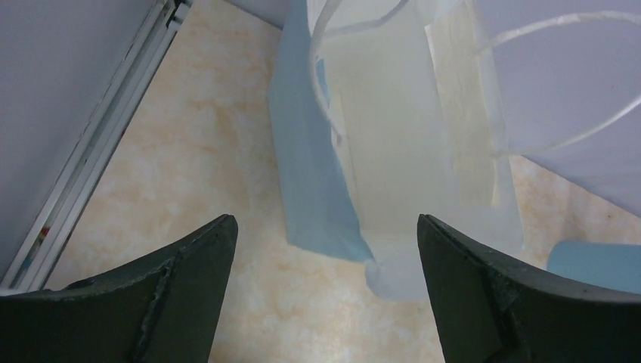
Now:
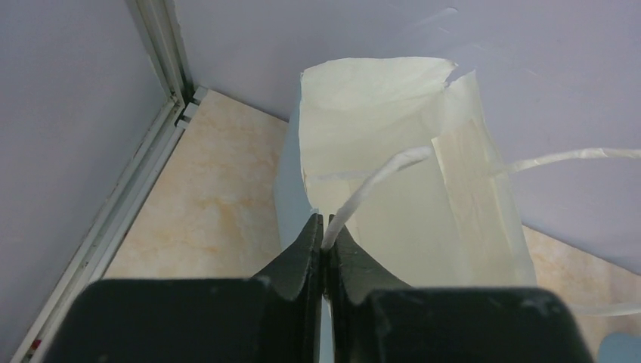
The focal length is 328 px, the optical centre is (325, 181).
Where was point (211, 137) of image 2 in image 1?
[204, 39]
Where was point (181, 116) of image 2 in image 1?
[173, 17]
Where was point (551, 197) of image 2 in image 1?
[528, 112]
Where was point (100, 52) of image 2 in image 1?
out of view
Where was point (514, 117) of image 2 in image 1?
[502, 22]
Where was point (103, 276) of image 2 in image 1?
[105, 170]
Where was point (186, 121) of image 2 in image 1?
[178, 22]
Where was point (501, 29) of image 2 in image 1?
out of view
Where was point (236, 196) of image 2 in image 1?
[232, 99]
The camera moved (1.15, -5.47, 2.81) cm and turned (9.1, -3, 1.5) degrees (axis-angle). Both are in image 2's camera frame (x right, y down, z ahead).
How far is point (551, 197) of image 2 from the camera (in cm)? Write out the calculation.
Same point in image 1: (528, 112)
Lens distortion: small
Without the rotation = (528, 112) rotated by (-9.1, 3, -1.5) degrees = (546, 158)
Shift in y = 158 - 197 = -39 px
Pixels from centre = 158 - 181 = -23 px
Depth = (focal length × move down - pixels from centre × move ahead) / shift = (328 × (-5.47) - (-23) × 2.81) / (-39) = (-1794.16 - (-64.63)) / (-39) = -1729.53 / (-39) = 44.3 cm
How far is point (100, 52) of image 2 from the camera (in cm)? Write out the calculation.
Same point in image 1: out of view, so can't triangulate
Estimated depth ≈ 29.9 cm
